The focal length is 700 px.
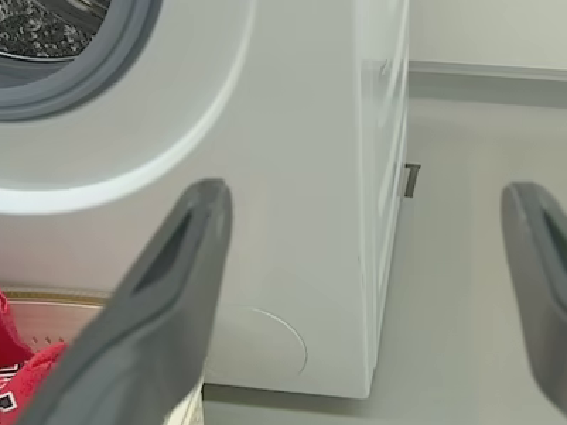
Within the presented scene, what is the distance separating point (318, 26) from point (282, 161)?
0.11m

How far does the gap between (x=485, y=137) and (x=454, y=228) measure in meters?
0.23

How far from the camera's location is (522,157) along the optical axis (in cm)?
99.1

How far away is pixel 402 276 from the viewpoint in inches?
31.98

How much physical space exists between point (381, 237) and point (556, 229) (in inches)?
21.67

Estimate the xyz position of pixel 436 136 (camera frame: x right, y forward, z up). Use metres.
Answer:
(0.232, 1.048, 0.116)

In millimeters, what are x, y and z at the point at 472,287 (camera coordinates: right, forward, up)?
(213, 790, -84)

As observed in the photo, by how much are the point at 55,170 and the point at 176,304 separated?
51.2 cm

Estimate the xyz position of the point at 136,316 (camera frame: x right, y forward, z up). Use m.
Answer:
(-0.016, 0.079, -0.011)

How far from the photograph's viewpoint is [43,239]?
58.9 centimetres

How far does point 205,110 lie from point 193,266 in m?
0.42

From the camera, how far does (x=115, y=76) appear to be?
50.0 centimetres

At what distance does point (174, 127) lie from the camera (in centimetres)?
51.2

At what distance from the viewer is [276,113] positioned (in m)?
0.47

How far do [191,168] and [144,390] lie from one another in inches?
17.23

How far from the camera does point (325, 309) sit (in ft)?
1.90

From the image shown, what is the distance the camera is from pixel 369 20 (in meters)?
0.45

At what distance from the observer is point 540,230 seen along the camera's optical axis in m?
0.09
